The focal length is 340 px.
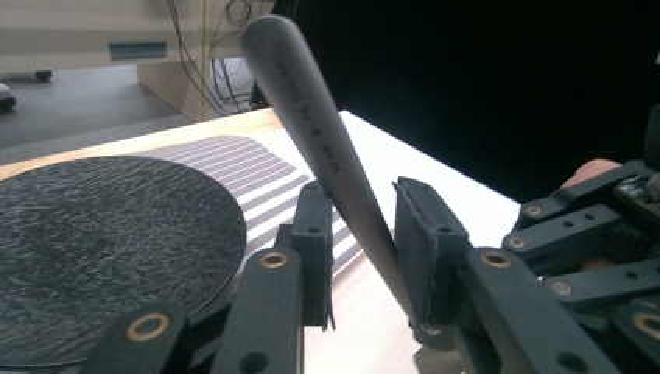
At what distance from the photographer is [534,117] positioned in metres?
0.719

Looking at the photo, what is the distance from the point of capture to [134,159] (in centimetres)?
33.2

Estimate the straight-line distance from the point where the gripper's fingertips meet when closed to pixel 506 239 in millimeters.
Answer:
69

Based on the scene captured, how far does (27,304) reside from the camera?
0.690 feet

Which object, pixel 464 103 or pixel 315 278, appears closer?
pixel 315 278

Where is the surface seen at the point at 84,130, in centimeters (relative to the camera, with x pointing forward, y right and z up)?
(139.3, -102.5, 23.4)

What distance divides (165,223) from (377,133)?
38.3 cm

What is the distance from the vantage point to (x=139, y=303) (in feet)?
0.754

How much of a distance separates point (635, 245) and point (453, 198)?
33.3 cm

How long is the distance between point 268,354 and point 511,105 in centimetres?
83.7

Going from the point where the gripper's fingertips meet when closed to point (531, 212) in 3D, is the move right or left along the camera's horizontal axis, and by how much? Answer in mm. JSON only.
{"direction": "right", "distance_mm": 78}

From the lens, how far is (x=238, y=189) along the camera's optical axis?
1.219 ft

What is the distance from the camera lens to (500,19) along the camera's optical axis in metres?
0.719

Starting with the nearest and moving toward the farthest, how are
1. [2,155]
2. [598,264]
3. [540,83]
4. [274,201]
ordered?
[598,264] < [274,201] < [540,83] < [2,155]

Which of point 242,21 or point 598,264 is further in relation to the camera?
point 242,21

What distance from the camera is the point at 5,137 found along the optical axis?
124.6cm

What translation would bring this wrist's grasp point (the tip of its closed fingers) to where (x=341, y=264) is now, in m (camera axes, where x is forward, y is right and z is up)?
(0.203, 0.000, -0.065)

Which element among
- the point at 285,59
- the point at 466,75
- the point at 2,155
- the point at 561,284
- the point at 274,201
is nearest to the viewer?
the point at 285,59

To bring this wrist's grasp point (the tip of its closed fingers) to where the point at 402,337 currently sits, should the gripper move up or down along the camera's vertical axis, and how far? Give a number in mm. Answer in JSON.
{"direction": "down", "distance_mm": 112}

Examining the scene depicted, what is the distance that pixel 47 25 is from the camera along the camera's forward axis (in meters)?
1.050

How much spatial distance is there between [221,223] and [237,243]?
0.031 meters

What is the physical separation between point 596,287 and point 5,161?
5.232 feet

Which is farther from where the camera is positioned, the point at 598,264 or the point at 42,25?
the point at 42,25

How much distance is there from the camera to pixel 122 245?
26.7cm

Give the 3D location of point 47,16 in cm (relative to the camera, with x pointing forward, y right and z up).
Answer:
(103.6, -87.6, 52.5)

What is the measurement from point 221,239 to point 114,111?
63.84 inches

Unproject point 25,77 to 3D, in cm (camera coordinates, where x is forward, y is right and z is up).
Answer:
(162.1, -147.6, 52.8)
